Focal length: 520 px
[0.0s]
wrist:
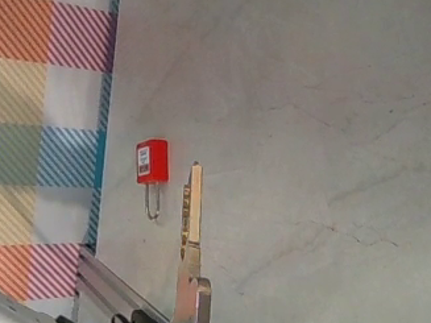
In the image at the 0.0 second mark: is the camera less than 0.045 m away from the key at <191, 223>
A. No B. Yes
A. No
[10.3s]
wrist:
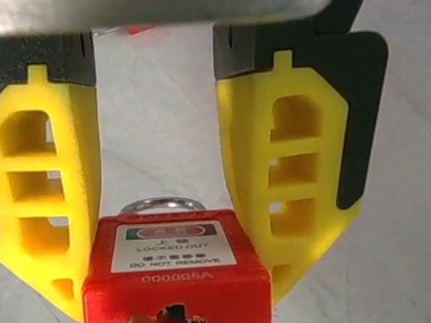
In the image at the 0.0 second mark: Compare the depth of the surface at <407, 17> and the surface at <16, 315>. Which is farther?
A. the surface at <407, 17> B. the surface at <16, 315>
B. the surface at <16, 315>
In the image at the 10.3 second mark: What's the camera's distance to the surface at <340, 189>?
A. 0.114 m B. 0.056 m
A. 0.114 m
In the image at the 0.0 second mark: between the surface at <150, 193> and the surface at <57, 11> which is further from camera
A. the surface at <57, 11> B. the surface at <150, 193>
A. the surface at <57, 11>
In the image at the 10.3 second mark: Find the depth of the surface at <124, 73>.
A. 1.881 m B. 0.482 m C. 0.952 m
B. 0.482 m
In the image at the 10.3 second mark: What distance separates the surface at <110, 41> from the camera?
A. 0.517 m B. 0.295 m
A. 0.517 m
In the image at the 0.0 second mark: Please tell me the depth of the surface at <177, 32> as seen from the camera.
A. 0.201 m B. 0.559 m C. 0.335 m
B. 0.559 m
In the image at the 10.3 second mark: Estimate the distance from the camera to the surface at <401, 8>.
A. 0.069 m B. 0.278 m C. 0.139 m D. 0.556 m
D. 0.556 m
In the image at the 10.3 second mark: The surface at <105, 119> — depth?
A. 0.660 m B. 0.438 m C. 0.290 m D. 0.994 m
B. 0.438 m
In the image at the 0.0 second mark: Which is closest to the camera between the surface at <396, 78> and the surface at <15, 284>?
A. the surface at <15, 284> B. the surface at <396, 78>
B. the surface at <396, 78>
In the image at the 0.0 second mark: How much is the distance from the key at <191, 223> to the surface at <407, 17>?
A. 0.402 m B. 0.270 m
B. 0.270 m
